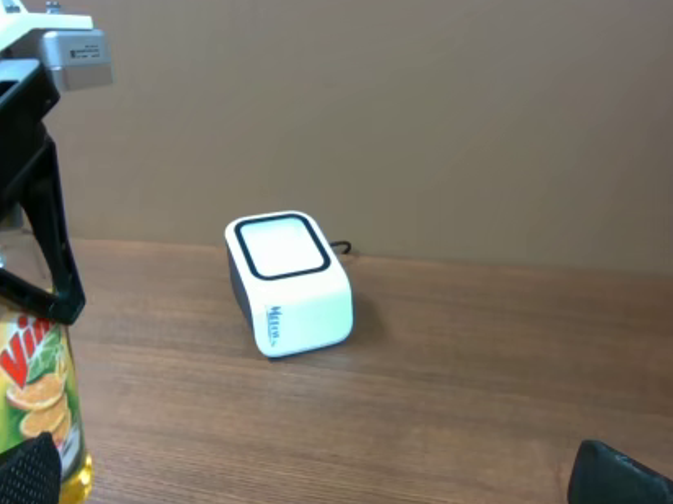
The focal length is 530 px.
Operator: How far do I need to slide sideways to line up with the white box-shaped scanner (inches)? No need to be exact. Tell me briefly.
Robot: Estimate: 1 inch left.
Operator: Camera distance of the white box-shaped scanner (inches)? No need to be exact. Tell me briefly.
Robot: Looks like 18 inches.
